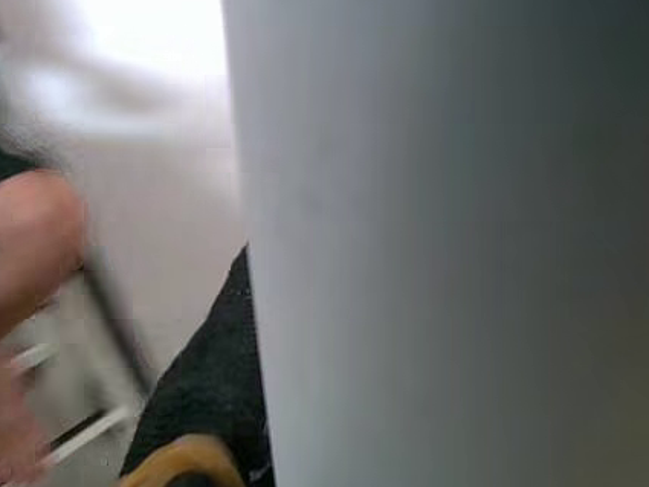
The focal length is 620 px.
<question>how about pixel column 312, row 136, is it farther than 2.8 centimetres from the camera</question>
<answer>Yep.</answer>
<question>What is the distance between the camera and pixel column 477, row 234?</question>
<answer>Pixel column 477, row 234 lies at roughly 3.9 centimetres from the camera.</answer>
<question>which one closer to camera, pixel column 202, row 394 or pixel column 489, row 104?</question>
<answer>Of pixel column 202, row 394 and pixel column 489, row 104, the lower depth value goes to pixel column 489, row 104.</answer>
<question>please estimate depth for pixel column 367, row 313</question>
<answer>The camera's distance to pixel column 367, row 313 comes out to 4.7 centimetres.</answer>
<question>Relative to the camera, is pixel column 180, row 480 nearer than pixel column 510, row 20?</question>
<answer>Nope.</answer>
